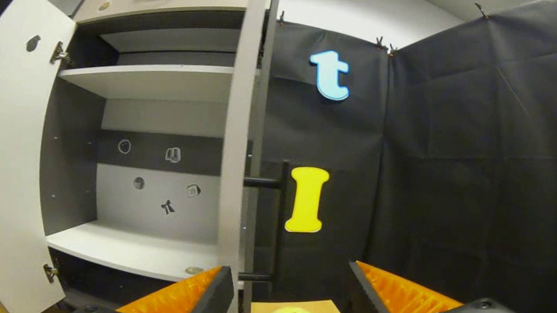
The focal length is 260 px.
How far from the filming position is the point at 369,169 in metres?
1.134

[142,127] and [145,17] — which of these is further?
[142,127]

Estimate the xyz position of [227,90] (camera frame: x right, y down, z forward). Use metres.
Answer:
(-0.124, -0.181, 0.579)

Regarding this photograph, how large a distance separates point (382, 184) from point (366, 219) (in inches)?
8.38

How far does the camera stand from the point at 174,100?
0.684m

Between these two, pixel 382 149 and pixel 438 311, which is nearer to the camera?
pixel 438 311

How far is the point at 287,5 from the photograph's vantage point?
4.151 feet

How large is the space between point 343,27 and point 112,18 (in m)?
1.246

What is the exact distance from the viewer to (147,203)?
2.166 feet

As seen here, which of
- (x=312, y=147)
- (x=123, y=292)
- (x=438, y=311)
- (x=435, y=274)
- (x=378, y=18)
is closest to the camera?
(x=438, y=311)

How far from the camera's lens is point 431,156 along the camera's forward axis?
0.873 metres

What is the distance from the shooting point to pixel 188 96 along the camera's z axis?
0.652 metres

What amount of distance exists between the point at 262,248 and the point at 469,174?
0.888 meters

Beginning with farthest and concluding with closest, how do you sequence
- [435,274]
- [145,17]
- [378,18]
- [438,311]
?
[378,18]
[435,274]
[145,17]
[438,311]

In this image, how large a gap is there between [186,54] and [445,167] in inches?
40.18

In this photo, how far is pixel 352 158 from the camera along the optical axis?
111.1cm

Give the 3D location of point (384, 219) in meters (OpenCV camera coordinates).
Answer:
(0.491, 0.337, 1.056)

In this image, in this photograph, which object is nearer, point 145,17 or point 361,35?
point 145,17

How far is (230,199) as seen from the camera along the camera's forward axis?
6.52 inches

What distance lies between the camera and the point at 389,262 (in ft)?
3.161

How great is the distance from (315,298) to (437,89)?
1.248 meters

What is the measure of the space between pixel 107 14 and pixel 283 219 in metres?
0.607

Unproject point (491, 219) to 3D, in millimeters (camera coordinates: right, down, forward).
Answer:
(680, 230, 559)
